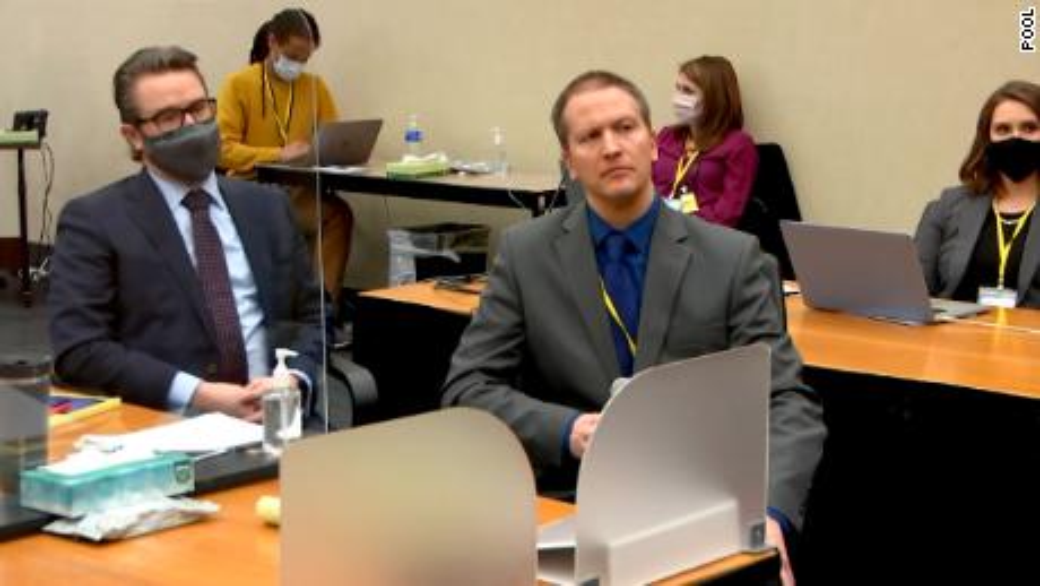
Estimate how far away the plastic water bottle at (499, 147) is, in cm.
743.4
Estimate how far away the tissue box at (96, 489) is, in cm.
216.8
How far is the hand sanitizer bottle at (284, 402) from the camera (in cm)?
255.3
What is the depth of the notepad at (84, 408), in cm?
271.5
